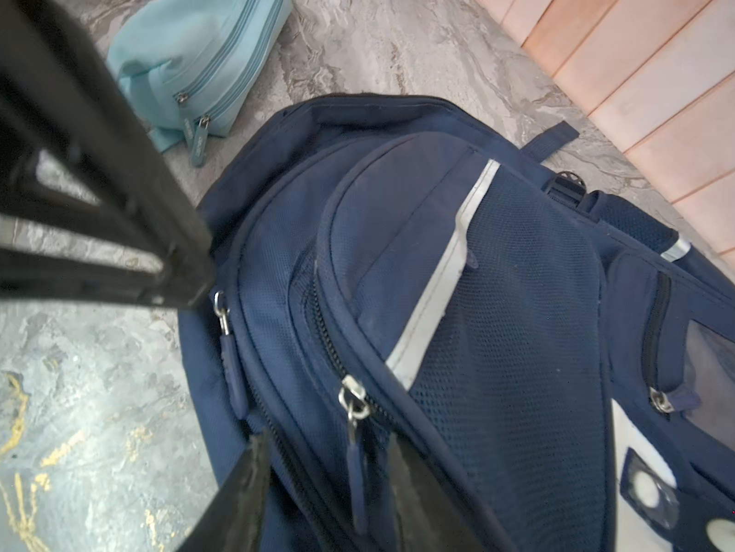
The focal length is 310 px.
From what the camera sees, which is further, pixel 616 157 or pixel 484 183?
pixel 616 157

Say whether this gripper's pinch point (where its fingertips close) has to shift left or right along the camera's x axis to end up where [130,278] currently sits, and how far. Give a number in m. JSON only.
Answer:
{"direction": "left", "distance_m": 0.053}

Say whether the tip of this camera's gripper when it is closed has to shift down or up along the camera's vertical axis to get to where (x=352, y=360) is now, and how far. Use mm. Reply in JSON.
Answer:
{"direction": "up", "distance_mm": 23}

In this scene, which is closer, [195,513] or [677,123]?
[195,513]

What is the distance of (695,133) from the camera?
389 millimetres

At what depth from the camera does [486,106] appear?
37.9 cm

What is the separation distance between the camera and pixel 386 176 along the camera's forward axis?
0.509ft

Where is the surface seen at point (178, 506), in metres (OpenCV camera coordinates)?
(-0.110, 0.125, 0.169)

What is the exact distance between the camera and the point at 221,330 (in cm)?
11.3

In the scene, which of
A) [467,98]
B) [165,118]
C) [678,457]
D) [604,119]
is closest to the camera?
[678,457]

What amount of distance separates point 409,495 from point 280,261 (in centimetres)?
8.6

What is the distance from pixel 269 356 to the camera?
0.359ft

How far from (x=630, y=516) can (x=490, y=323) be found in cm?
12.5

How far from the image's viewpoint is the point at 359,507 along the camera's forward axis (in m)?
0.094

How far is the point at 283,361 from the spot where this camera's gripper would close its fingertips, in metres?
0.030

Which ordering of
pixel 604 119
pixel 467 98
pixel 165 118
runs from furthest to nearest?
pixel 604 119 > pixel 467 98 > pixel 165 118

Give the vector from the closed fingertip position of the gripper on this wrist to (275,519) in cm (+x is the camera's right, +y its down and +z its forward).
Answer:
(-1.9, 3.1, 1.2)

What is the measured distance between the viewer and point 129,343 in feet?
0.622

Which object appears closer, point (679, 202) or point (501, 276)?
point (501, 276)

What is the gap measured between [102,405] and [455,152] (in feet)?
0.874

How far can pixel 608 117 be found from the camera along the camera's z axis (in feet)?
1.439

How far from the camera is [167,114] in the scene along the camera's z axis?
9.04 inches

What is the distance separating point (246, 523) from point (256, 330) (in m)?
0.058

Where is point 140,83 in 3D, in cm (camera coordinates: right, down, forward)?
(-17.5, -13.9, 21.5)

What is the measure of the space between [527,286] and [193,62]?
27.7 cm

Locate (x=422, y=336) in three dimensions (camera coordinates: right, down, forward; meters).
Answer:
(0.019, 0.020, 0.115)

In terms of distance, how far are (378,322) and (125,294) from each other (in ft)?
0.254
